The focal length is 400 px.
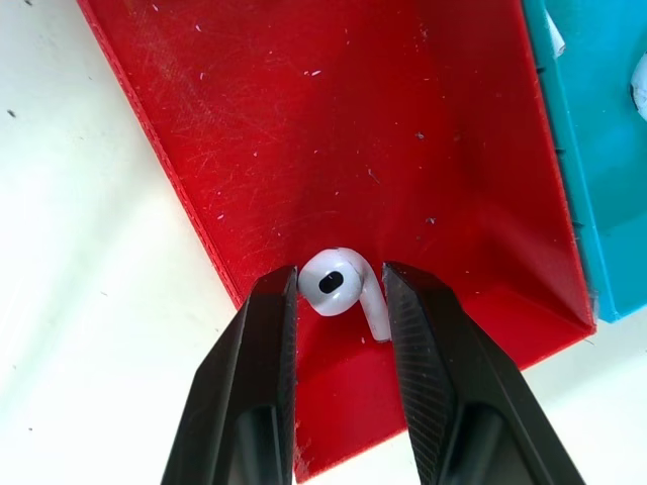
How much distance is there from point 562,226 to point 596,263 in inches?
0.54

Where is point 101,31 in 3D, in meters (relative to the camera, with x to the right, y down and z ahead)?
(-0.049, -0.048, 0.090)

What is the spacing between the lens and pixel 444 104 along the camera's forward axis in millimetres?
106

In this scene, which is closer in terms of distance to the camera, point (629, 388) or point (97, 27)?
point (97, 27)

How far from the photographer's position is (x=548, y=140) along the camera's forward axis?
83 mm

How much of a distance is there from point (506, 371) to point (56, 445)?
0.12 meters

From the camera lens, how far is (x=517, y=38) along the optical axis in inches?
3.07

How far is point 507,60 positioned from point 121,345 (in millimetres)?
119

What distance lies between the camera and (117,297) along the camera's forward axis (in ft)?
0.35

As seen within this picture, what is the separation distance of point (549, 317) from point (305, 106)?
0.08 metres

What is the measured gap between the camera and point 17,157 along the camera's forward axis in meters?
0.10

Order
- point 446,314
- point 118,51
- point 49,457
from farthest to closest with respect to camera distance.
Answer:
point 49,457 > point 118,51 > point 446,314

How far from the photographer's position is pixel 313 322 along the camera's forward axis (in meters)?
0.11

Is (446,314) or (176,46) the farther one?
(176,46)

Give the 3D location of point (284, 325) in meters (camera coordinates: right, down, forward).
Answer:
(-0.006, 0.015, 0.070)

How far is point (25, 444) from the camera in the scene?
11.2 centimetres

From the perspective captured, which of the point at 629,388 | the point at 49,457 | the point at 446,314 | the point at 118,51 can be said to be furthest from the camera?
the point at 629,388

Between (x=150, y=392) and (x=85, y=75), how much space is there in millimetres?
86

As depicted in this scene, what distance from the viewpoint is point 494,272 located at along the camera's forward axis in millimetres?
118

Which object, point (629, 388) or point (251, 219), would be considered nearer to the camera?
point (251, 219)

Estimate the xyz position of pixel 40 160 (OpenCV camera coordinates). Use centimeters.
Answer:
(-6.7, -2.0, 9.6)

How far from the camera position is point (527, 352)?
9.8cm
